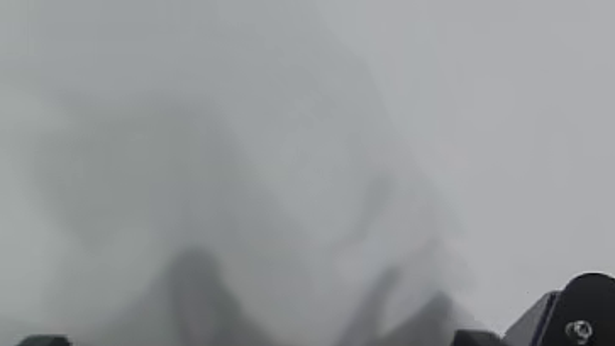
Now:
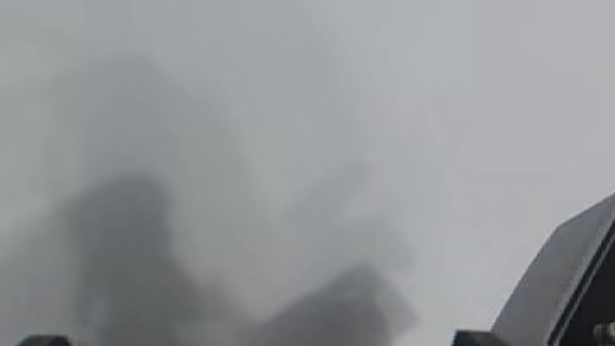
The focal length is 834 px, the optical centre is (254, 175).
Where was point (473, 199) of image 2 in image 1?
[475, 199]
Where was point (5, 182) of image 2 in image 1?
[7, 182]
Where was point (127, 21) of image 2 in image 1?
[129, 21]
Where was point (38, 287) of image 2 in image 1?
[39, 288]
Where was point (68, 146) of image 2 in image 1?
[70, 147]
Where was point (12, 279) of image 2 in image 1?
[14, 279]
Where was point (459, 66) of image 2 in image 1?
[462, 67]
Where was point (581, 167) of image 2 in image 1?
[584, 167]
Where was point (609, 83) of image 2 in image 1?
[611, 84]
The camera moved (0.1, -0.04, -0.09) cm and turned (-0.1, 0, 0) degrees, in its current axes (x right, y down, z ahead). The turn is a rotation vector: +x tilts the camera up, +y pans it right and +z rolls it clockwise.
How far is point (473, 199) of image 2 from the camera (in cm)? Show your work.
Same point in image 1: (475, 199)
Lens distortion: small
Without the rotation = (475, 199) rotated by (0.1, 0, 0) degrees = (475, 198)
Disparity in x = 475 - 473 = 2 px, too small to triangulate
Depth ≈ 41.2 cm
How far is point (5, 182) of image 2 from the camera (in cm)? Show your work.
Same point in image 1: (7, 182)
Lens distortion: small
Without the rotation = (7, 182) rotated by (0.1, 0, 0) degrees = (7, 181)
Disparity in x = 7 - 5 = 2 px, too small to triangulate
Depth ≈ 33.9 cm
